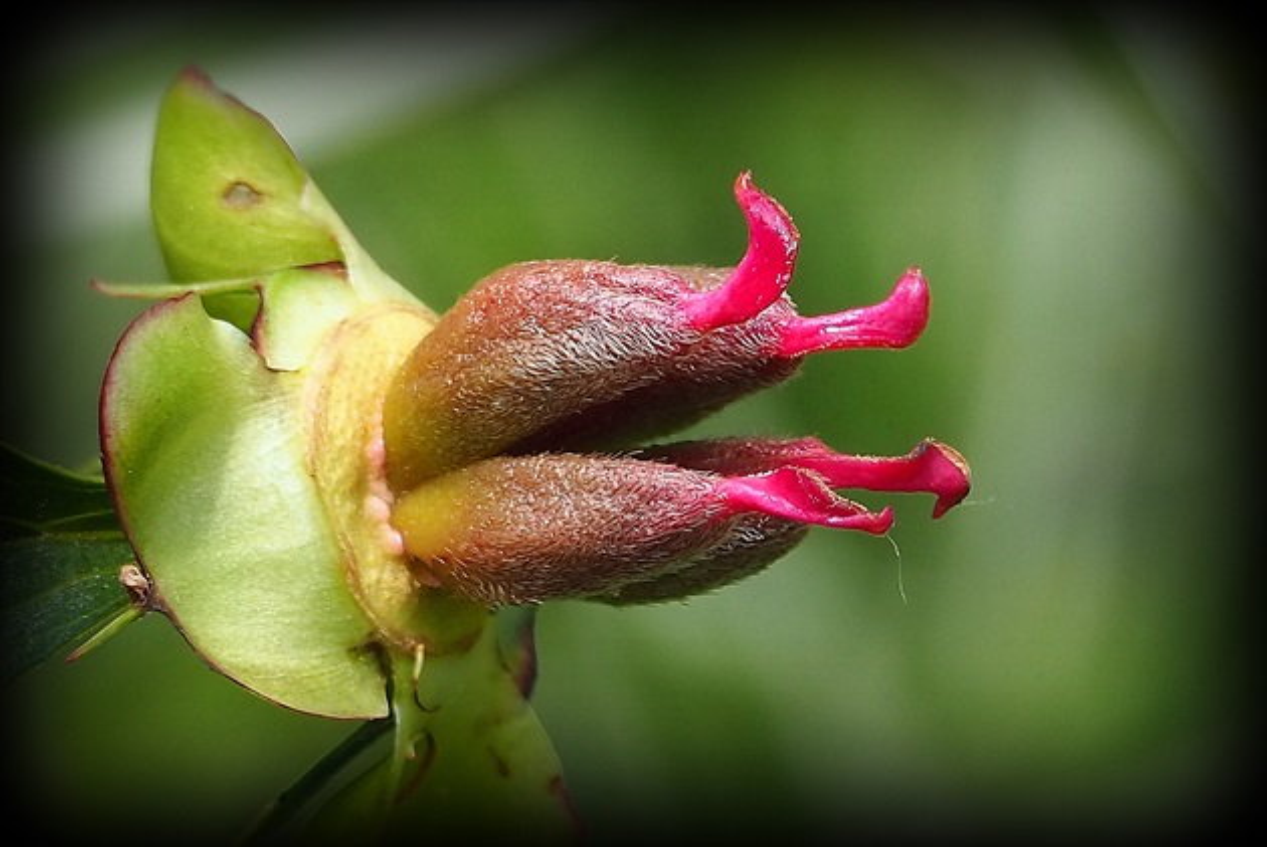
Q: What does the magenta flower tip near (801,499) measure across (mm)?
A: I'd estimate 3 mm.
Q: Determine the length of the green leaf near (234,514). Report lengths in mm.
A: Best guess, 27 mm.
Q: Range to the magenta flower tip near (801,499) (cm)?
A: Looks like 14.2 cm.
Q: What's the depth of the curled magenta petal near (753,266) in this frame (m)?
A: Maybe 0.143 m.
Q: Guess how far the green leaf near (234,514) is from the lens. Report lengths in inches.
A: It's about 5.7 in away.
